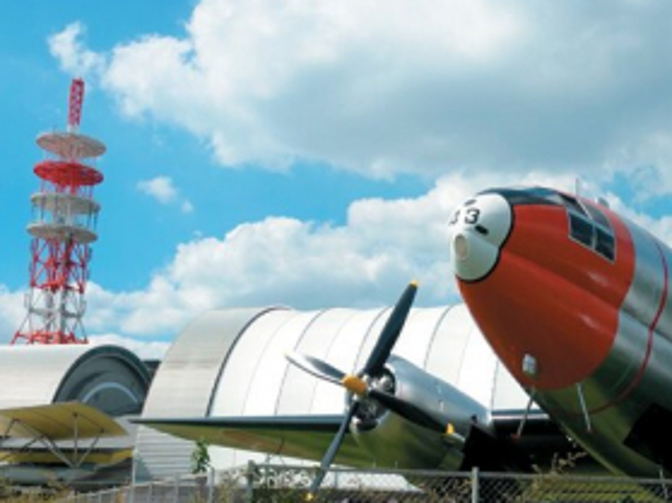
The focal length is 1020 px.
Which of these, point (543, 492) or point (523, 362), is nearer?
point (543, 492)

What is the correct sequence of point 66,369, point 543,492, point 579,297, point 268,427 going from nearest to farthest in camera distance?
point 543,492
point 579,297
point 268,427
point 66,369

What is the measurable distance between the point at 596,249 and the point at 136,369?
68049 mm

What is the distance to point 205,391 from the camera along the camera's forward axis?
168ft

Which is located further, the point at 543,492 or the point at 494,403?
the point at 494,403

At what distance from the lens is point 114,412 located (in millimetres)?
76335

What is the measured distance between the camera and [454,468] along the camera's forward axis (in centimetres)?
1868

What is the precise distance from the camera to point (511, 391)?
4324 centimetres

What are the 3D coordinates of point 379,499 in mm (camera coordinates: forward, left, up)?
(10263, -448, -2554)

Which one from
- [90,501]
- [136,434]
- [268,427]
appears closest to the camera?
[90,501]

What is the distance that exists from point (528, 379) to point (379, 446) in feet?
16.1

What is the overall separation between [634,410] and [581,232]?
281 cm

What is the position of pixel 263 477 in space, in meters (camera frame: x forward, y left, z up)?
(10.42, 0.74, -2.35)

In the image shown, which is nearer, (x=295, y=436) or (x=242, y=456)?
(x=295, y=436)

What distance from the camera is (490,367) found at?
45046 millimetres

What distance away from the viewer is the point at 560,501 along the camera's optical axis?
1169 cm

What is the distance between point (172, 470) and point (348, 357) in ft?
40.5

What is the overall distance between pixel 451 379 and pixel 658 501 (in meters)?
32.2

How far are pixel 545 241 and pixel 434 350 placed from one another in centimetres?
3446

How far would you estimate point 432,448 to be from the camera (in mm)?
18524

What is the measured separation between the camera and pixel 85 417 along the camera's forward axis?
5880 cm

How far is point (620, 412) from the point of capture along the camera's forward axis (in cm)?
1432

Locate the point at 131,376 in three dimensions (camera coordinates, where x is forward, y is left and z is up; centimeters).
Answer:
(7800, 1553, -965)
